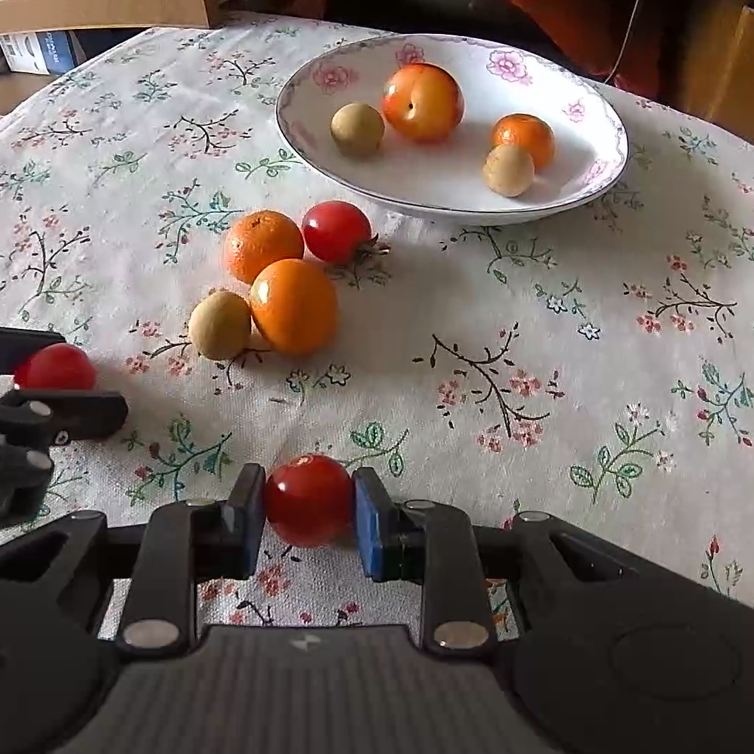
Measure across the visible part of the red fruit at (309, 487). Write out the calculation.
True span: about 2.5 cm
Edge pixels: (309, 455), (309, 547)
Apparent span = 547 - 455 = 92 px
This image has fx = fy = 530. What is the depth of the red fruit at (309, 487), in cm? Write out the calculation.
Depth = focal length * true span / apparent span = 530 * 2.5 / 92 = 14.4 cm
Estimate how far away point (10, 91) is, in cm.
70.7
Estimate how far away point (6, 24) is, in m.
0.505
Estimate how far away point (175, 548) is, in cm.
7.9
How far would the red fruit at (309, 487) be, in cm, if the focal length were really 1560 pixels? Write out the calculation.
Depth = focal length * true span / apparent span = 1560 * 2.5 / 92 = 42.4 cm
